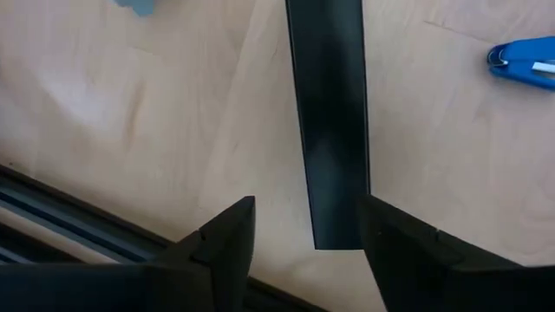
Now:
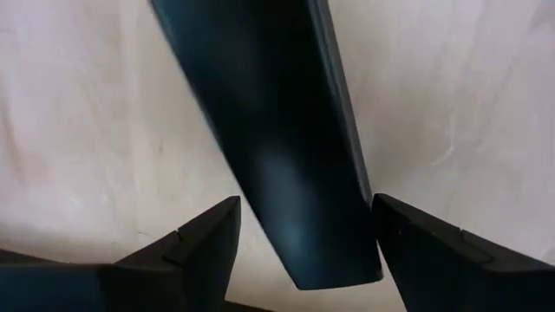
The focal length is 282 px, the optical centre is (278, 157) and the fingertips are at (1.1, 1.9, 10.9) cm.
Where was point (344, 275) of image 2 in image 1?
[346, 240]
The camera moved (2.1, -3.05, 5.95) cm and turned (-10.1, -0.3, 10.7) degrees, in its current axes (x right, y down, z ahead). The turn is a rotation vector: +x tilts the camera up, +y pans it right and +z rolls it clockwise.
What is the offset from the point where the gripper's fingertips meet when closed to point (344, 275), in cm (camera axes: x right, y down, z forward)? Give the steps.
Match in image 1: (346, 240)
Lens distortion: small
With the camera's turn undone = (346, 240) rotated by (10.1, 0.3, -10.7) degrees = (355, 175)
Parallax in y = 175 - 275 = -100 px
Pixels from centre = 175 - 157 = 18 px
Depth = (focal length * move down - pixels from centre * move ahead) / parallax = (282 * (-3.05) - 18 * 5.95) / (-100) = (-860.1 - 107.1) / (-100) = -967.2 / (-100) = 9.7 cm
Right of the camera = (x - centre x) * depth / focal length = (344 - 278) * 9.7 / 282 = 2.3 cm
Down from the camera = (y - centre y) * depth / focal length = (275 - 157) * 9.7 / 282 = 4.1 cm
Offset = (right, down, depth) - fingertips = (2.3, 4.1, 9.7) - (1.1, 1.9, 10.9) = (1.2, 2.2, -1.2) cm
Between the fingers? maybe
